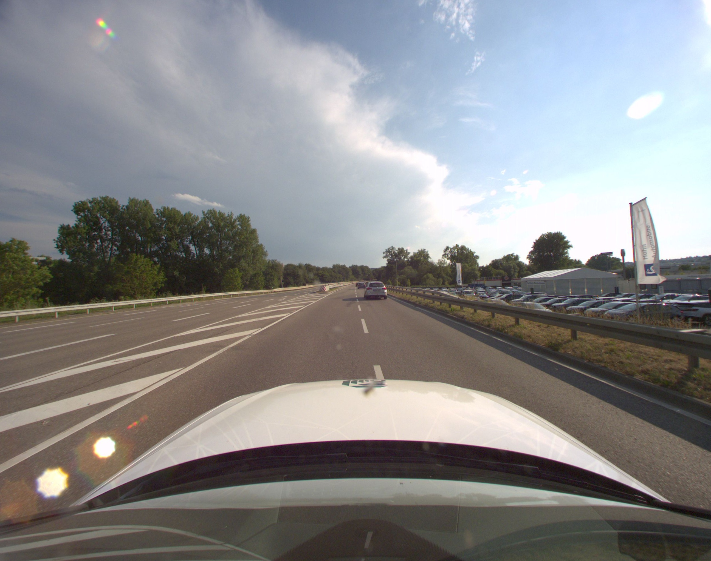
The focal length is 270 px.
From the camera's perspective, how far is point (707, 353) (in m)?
3.34

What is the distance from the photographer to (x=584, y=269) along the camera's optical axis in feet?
151

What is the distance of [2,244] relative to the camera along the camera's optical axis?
25.3 meters

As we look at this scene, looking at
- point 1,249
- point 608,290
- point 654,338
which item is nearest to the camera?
point 654,338

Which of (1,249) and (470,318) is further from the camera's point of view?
(1,249)

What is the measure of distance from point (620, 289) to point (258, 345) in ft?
200

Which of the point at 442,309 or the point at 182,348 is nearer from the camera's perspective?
the point at 182,348

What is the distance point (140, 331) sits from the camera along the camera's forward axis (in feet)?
31.9

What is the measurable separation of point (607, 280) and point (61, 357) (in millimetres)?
63334

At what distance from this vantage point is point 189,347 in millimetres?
6341

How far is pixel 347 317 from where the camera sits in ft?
36.7

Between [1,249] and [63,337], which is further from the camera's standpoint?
[1,249]

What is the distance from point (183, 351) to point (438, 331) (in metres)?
6.56

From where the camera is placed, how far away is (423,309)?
14338 millimetres

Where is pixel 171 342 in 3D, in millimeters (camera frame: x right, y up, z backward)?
(-5040, -1676, -7090)

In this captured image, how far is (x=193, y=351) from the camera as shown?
5970 millimetres

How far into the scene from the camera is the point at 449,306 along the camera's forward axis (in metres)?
13.2

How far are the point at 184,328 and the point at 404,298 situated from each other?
15.2 m

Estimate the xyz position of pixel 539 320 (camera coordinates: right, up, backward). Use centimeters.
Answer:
(426, -98, -634)

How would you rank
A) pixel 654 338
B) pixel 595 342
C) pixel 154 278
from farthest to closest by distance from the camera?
1. pixel 154 278
2. pixel 595 342
3. pixel 654 338

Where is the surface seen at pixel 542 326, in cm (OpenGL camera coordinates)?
(503, -130, -734)

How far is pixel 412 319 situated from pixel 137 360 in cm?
829

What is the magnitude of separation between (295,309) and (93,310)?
20.2m
